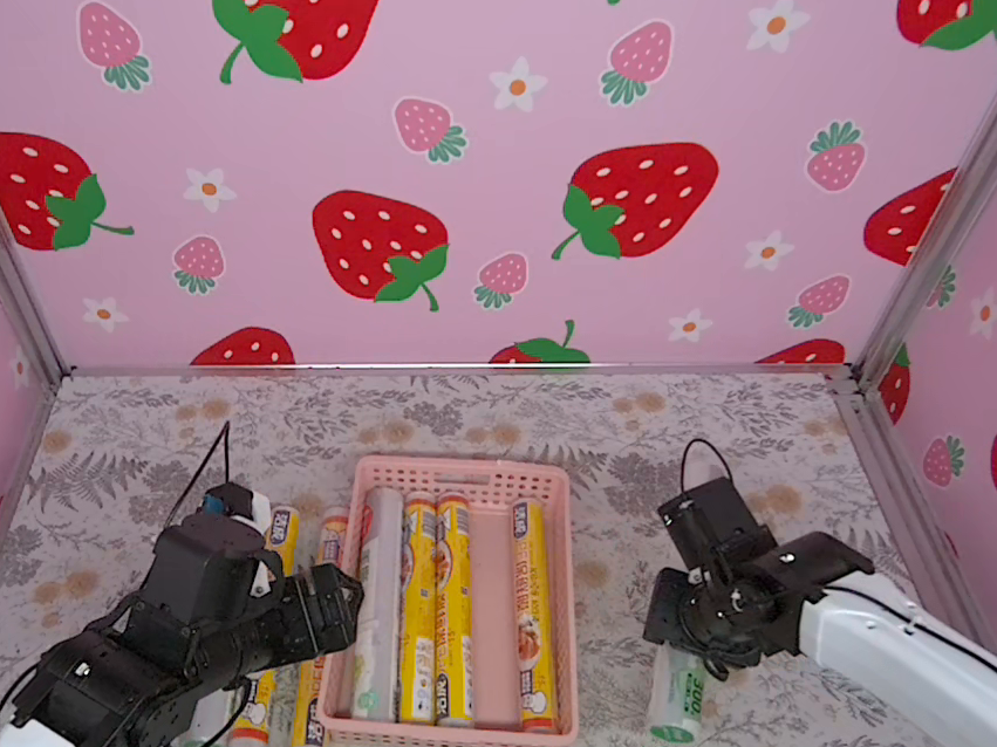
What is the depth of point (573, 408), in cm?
120.1
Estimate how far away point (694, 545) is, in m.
0.690
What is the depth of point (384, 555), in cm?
99.4
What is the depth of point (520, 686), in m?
0.902
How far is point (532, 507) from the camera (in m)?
1.042
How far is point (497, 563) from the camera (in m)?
1.031
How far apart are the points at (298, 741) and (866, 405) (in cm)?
94.0
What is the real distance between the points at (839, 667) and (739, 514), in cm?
14.3
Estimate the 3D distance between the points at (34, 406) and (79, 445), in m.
0.145
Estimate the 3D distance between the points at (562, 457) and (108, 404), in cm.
63.5
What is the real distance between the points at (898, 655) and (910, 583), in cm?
57.7
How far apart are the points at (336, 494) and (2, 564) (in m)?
0.411
